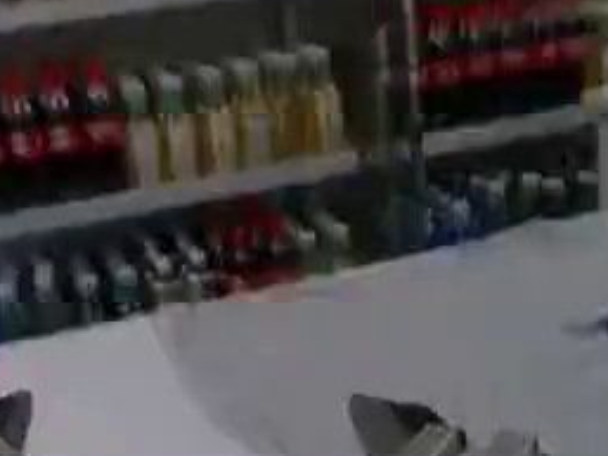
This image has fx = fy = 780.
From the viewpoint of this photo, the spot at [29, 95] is 133 centimeters away.
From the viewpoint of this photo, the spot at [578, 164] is 182 centimeters away.
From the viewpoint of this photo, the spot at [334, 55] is 153 centimeters away.
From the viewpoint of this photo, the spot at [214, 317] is 65 centimeters away.
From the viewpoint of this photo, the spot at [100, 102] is 136 centimeters away.
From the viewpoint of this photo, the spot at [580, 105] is 168 centimeters away.
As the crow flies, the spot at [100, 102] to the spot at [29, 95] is 13 centimeters.
